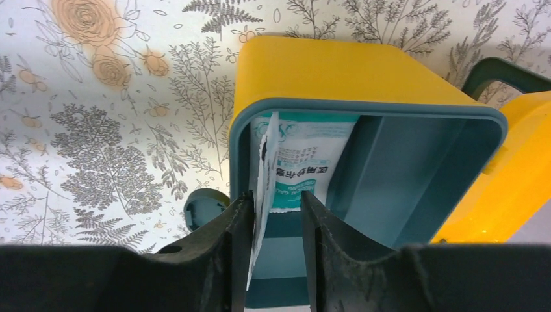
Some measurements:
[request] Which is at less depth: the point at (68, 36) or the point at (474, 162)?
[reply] The point at (474, 162)
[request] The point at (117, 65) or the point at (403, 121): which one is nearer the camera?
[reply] The point at (403, 121)
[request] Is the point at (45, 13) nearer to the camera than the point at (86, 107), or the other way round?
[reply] The point at (45, 13)
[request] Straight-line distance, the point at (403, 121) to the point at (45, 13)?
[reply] ~267 millimeters
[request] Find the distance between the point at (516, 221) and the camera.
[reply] ~311 millimeters
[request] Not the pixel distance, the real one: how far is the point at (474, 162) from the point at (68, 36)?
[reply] ~307 millimeters
